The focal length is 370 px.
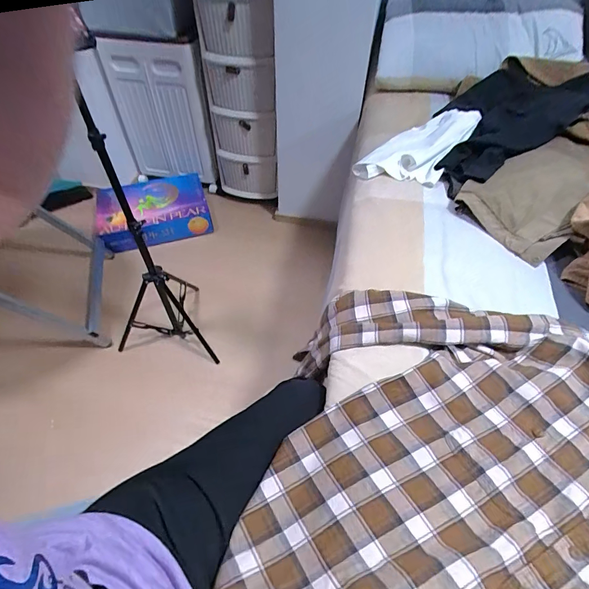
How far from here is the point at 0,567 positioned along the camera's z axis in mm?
186

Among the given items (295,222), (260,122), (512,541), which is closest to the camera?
(512,541)

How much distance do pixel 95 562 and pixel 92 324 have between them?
139.1 cm

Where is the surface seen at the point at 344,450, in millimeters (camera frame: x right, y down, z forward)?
(70, 218, 515)

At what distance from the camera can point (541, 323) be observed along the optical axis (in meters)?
0.59

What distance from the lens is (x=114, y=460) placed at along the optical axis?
1.10 metres

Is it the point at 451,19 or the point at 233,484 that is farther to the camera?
the point at 451,19

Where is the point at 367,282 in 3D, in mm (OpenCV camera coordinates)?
(144, -24, 723)

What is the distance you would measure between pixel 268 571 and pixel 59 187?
2363 mm

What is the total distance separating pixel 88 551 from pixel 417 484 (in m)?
0.38

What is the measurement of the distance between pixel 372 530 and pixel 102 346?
45.60 inches

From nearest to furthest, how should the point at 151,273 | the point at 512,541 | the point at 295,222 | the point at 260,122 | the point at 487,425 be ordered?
the point at 512,541
the point at 487,425
the point at 151,273
the point at 260,122
the point at 295,222

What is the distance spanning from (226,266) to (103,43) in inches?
41.18

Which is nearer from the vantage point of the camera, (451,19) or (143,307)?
(451,19)

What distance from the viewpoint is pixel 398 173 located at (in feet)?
2.96

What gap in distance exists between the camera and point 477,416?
0.53 m

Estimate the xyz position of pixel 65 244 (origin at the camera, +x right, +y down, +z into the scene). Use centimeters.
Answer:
(-103.8, -22.8, 167.0)

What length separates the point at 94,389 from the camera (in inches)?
48.61

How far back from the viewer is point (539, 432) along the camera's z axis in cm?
51.7

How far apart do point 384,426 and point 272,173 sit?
1.36 m

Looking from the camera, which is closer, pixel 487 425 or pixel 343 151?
pixel 487 425

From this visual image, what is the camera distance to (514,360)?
58.9 centimetres

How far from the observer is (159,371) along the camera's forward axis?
4.141 ft
